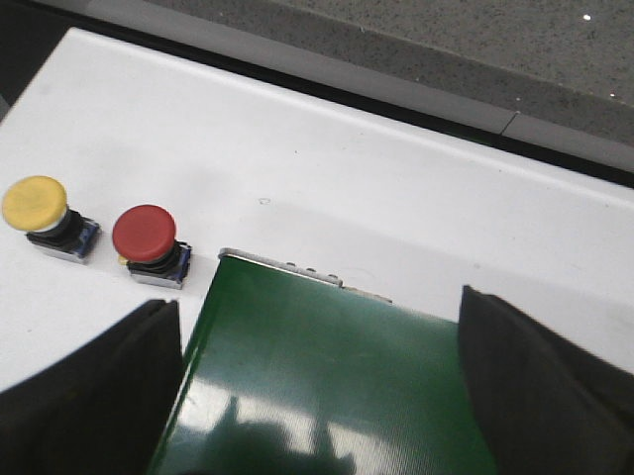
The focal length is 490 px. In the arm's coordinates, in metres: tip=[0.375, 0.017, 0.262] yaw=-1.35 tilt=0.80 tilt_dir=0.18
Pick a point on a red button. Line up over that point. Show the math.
Red button: pixel (144, 232)
Going straight down, the gripper lands at: (292, 408)
Gap right in the picture ≈ -0.097 m
Gap up in the picture ≈ 0.099 m
Picture right, in the arm's axes = (cos(yaw), sin(yaw)) = (cos(-1.35), sin(-1.35)) = (0.219, -0.976)
Picture up, in the arm's axes = (-sin(yaw), cos(yaw)) = (0.976, 0.219)
Move = gap right × picture right + gap up × picture up = -0.097 × (0.219, -0.976) + 0.099 × (0.976, 0.219) = (0.075, 0.116) m
Target = tip + move = (0.375, 0.017) + (0.075, 0.116) = (0.450, 0.133) m
Length of the move = √(0.075² + 0.116²) = 0.138 m
Lined up to begin with (within 0.02 m)? 0.138 ≥ 0.02, so no
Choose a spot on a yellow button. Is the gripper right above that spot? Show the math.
Yellow button: pixel (34, 203)
Going straight down, the gripper lands at: (292, 408)
Gap right in the picture ≈ -0.165 m
Gap up in the picture ≈ 0.114 m
Picture right, in the arm's axes = (cos(yaw), sin(yaw)) = (cos(-1.35), sin(-1.35)) = (0.219, -0.976)
Picture up, in the arm's axes = (-sin(yaw), cos(yaw)) = (0.976, 0.219)
Move = gap right × picture right + gap up × picture up = -0.165 × (0.219, -0.976) + 0.114 × (0.976, 0.219) = (0.075, 0.186) m
Target = tip + move = (0.375, 0.017) + (0.075, 0.186) = (0.450, 0.203) m
Length of the move = √(0.075² + 0.186²) = 0.201 m
Lined up (within 0.02 m)? 0.201 ≥ 0.02, so no
